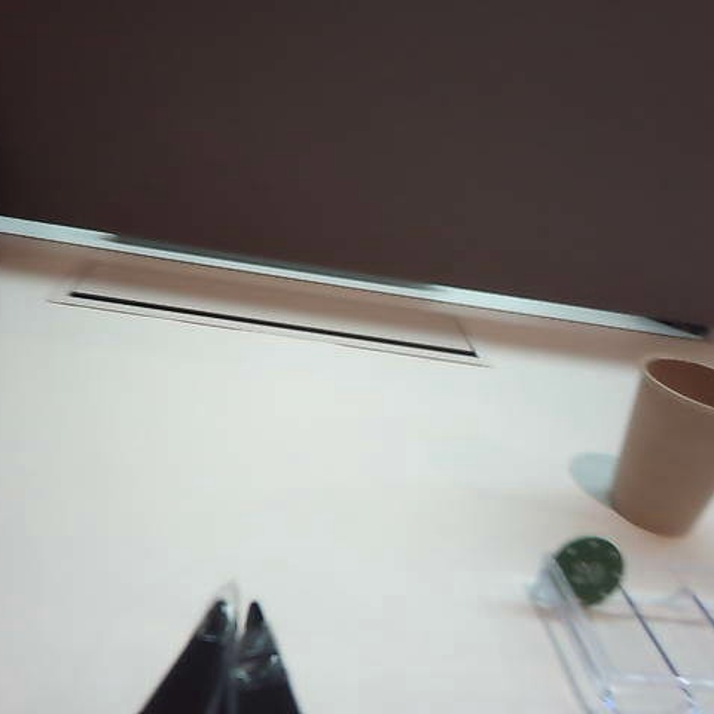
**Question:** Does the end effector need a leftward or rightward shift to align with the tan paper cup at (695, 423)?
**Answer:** Right.

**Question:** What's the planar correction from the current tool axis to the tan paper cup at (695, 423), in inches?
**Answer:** Right by 8.9in, down by 5.3in.

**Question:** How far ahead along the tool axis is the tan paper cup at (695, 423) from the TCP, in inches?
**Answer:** 9.9in.

